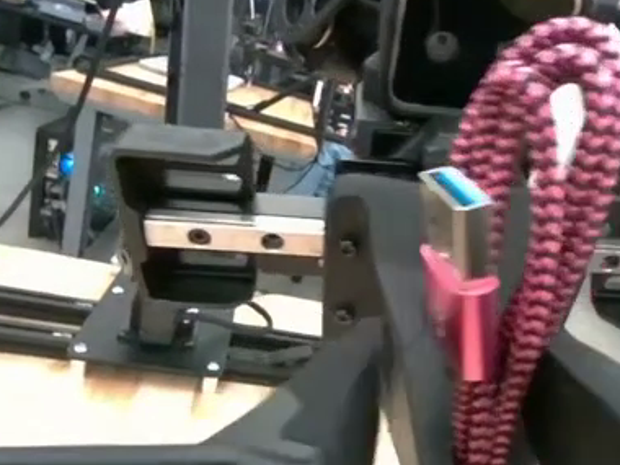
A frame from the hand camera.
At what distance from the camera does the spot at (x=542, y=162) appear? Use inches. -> 2.7 inches from the camera.
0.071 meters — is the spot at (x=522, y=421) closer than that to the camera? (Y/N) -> N
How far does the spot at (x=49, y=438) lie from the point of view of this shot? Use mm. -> About 402 millimeters.
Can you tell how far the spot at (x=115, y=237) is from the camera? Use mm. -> Depth: 2070 millimeters.
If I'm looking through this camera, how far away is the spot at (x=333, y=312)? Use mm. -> Somewhere near 156 millimeters.
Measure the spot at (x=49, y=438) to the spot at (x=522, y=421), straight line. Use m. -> Looks like 0.397 meters.
